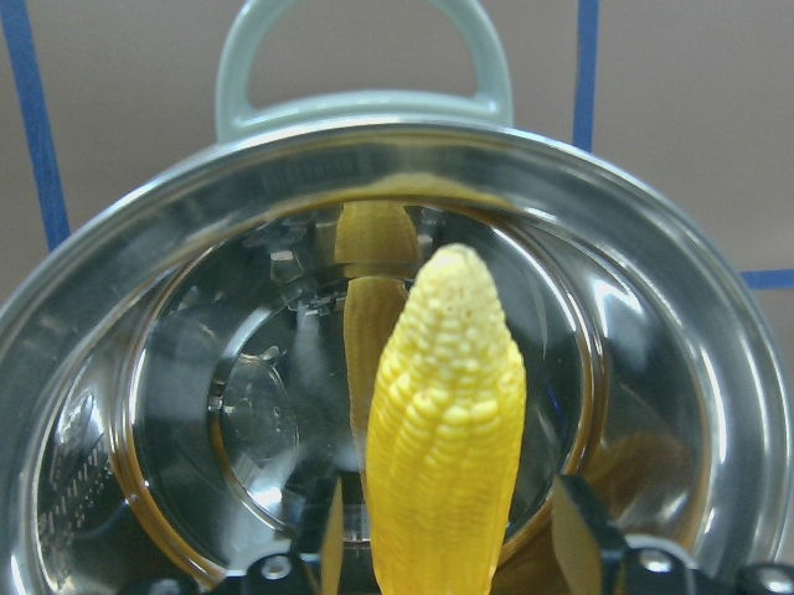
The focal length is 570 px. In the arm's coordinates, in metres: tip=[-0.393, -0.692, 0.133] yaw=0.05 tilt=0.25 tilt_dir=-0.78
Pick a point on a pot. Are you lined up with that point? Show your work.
Pot: at (175, 402)
Going straight down, the gripper lands at: (444, 505)
Error right in the picture: about -0.089 m
Error up in the picture: about -0.004 m
Picture right, in the arm's axes = (cos(yaw), sin(yaw)) = (cos(0.05), sin(0.05)) = (0.999, 0.050)
Picture up, in the arm's axes = (-sin(yaw), cos(yaw)) = (-0.050, 0.999)
Move = error right * picture right + error up * picture up = -0.089 * (0.999, 0.050) + (-0.004) * (-0.050, 0.999) = (-0.089, -0.008) m
Target = tip + move = (-0.393, -0.692) + (-0.089, -0.008) = (-0.482, -0.700) m
Distance to move = sqrt((-0.089)^2 + (-0.008)^2) = 0.089 m
Lined up (within 0.02 m)? 0.089 >= 0.02, so no
